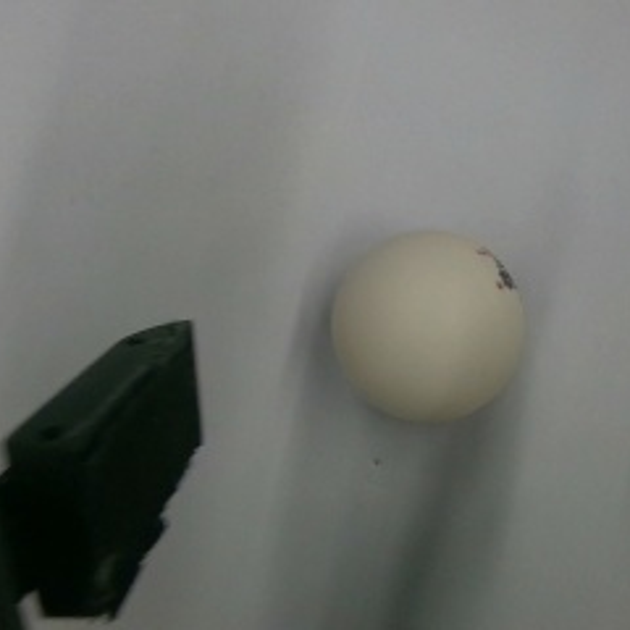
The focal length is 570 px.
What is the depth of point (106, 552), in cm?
6.6
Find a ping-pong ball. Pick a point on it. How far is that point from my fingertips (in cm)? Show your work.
Where the fingertips would meet: pixel (426, 353), depth: about 11.4 cm
Ping-pong ball: pixel (426, 308), depth: about 11.1 cm
Forward = object depth - fingertip depth = 11.1 - 11.4 = -0.3 cm
Right of the fingertips: about 0.0 cm
Down from the fingertips: about -0.9 cm
Distance = sqrt(forward^2 + right^2 + down^2) = sqrt((-0.3)^2 + 0.0^2 + (-0.9)^2) = 0.9 cm
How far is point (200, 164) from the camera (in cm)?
15.7
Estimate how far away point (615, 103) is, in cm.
15.5
